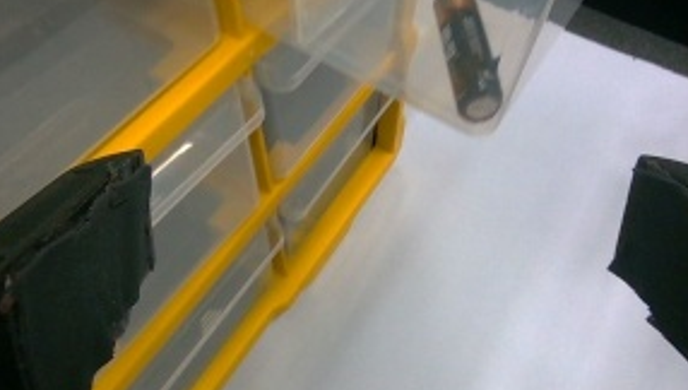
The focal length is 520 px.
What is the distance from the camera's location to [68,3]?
4.69 inches

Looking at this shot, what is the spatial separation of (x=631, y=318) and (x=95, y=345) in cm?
35.9

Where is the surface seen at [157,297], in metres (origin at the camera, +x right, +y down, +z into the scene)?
(-0.076, 0.041, 0.213)

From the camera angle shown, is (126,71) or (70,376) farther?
(126,71)

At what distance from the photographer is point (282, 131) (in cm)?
23.7

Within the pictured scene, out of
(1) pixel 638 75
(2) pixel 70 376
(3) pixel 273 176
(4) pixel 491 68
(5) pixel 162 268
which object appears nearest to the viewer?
(2) pixel 70 376

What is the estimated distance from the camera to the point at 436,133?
1.412 ft

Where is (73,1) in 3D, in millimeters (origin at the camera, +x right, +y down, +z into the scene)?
(-64, -46, 120)

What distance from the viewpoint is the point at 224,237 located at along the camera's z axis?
0.238 meters

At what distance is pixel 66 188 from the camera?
3.02 inches

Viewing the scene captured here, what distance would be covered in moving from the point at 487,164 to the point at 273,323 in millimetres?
204

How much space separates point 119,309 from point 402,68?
0.104m

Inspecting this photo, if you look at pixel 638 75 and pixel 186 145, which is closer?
pixel 186 145

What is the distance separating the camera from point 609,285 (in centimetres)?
36.2

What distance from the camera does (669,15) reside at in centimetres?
121.5

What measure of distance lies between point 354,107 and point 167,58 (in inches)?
5.97

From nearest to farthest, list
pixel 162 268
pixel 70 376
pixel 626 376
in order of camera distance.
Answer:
pixel 70 376 → pixel 162 268 → pixel 626 376

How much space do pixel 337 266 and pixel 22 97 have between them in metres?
0.266

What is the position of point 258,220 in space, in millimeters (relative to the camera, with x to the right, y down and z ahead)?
(-41, 12, 252)

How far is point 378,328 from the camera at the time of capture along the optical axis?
0.343 metres

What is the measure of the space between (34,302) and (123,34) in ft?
0.313

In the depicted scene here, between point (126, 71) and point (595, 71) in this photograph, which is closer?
point (126, 71)

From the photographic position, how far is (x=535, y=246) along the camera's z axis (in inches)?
14.83
